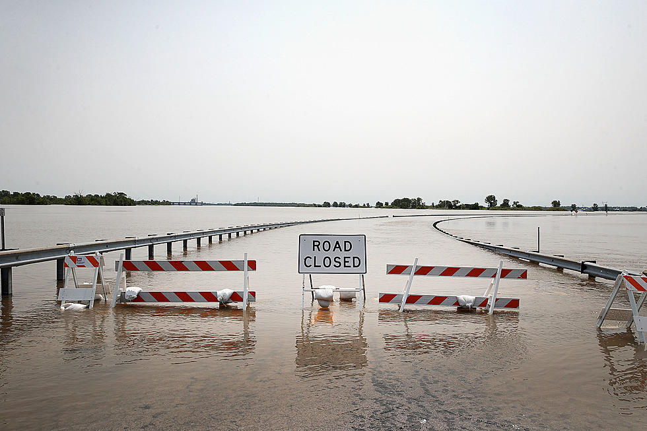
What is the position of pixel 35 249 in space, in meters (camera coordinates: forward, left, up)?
(12.43, 6.92, -0.82)

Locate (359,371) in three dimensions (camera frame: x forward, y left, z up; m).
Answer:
(6.20, -0.43, -1.87)

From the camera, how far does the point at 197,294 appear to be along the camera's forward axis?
10.1m

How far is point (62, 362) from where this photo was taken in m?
6.52

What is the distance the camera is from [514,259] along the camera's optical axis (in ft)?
73.7

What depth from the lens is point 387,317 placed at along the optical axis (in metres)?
9.66

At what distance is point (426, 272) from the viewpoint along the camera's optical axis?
10500mm

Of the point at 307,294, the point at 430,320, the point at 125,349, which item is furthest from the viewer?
the point at 307,294

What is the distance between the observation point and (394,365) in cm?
650

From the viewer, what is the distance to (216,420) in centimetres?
473

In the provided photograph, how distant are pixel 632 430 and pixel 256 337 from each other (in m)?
5.07

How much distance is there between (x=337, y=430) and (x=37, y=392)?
325cm

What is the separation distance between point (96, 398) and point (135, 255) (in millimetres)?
22760

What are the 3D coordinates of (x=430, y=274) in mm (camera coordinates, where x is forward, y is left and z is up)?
(10414, -2159, -1182)

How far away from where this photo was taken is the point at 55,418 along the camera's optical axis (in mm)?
4777

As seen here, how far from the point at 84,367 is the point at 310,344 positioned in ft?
9.87

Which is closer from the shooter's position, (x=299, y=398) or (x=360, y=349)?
(x=299, y=398)

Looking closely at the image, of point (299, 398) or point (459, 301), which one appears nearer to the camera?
point (299, 398)

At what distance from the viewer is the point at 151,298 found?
1045cm

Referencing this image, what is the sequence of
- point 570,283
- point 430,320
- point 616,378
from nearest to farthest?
1. point 616,378
2. point 430,320
3. point 570,283

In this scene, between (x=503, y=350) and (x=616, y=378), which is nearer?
(x=616, y=378)

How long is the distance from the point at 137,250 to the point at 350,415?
27246mm

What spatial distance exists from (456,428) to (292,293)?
8184 millimetres
